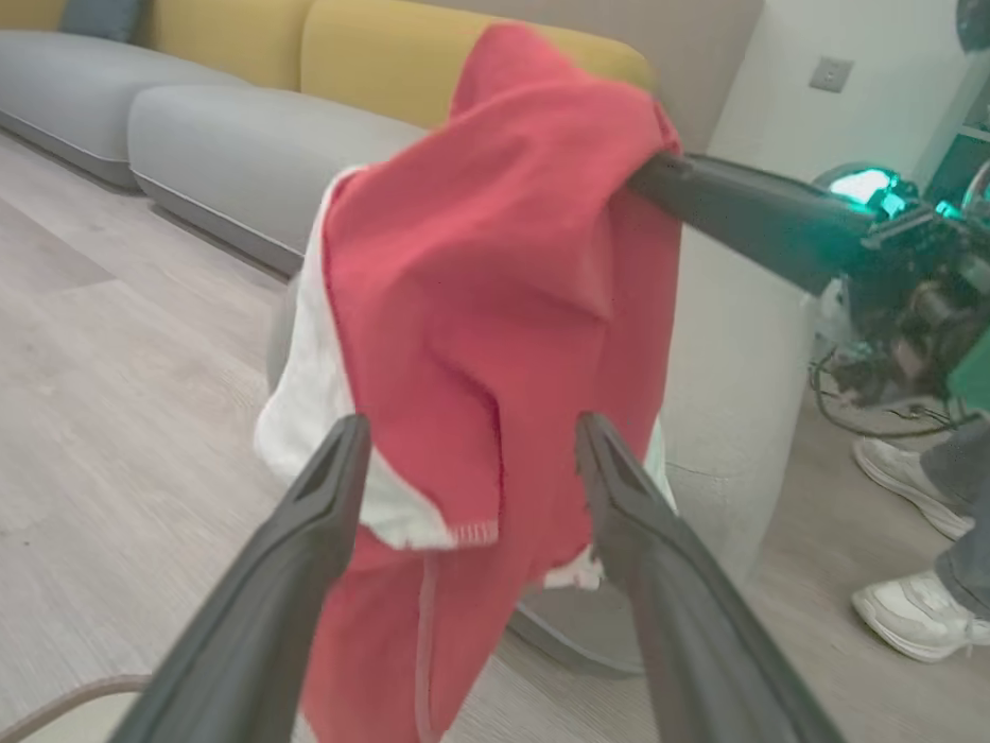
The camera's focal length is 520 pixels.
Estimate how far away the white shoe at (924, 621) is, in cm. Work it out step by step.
Real span ≈ 10.7 cm
Edge pixels: (901, 652), (947, 591)
Span in the image = √((947 - 901)² + (652 - 591)²) = 76 px
Distance from the camera = focal length · real span / span in the image = 520 · 10.7 / 76 = 73.2 cm
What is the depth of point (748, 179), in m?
0.185
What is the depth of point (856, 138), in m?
1.505
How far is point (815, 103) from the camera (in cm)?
153.4
